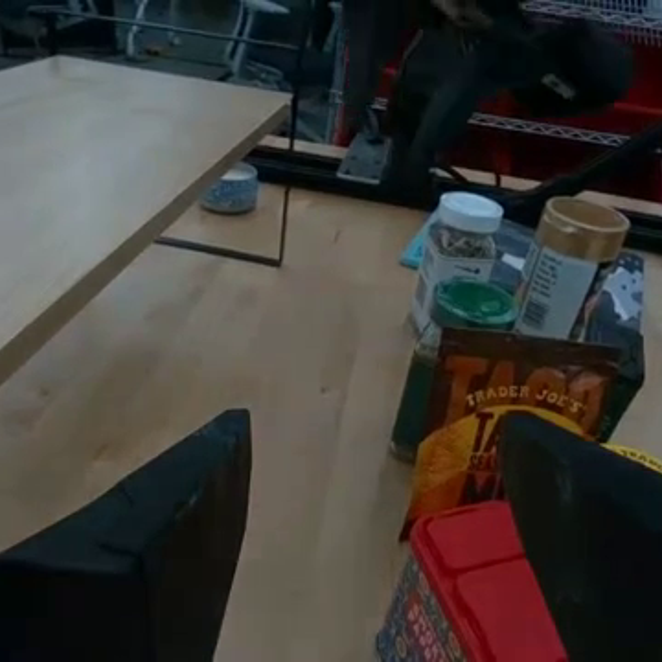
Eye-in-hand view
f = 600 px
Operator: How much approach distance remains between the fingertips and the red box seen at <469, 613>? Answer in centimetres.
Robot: 5.3 cm
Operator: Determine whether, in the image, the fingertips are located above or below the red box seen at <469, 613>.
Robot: above
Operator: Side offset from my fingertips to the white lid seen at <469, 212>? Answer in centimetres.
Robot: right 8.8 cm
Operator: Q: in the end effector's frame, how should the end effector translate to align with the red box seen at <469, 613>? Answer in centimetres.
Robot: right 3.6 cm / down 9.4 cm
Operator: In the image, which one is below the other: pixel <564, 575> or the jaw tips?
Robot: pixel <564, 575>
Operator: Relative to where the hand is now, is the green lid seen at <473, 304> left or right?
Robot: right
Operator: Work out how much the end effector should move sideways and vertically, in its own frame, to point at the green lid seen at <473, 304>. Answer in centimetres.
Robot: right 6.4 cm / down 3.2 cm
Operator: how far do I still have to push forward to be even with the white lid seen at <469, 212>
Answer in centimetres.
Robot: 31.6 cm
